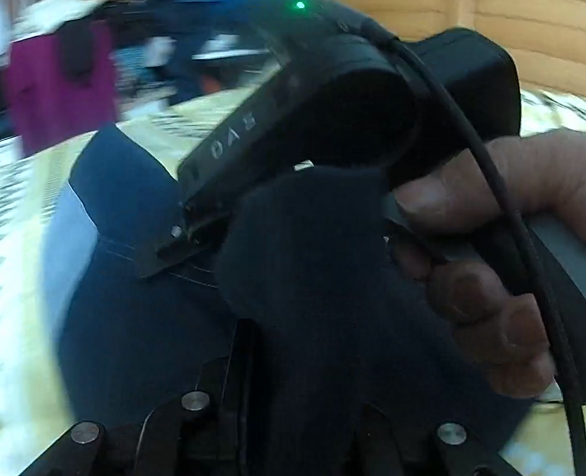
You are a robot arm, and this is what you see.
Operator: what is distance of the spot at pixel 478,17 to the camera
Robot: about 82.5 centimeters
Operator: Camera distance of the spot at pixel 19,66?
Robot: about 94.0 centimeters
Operator: depth of the wooden headboard at 541,25
Robot: about 68.5 centimeters
Operator: Camera-to-spot at pixel 559,262 range?
Robot: about 8.6 centimeters
Operator: Looking at this photo, is the spot at pixel 72,104 farther from the camera than the spot at pixel 34,347?
Robot: yes
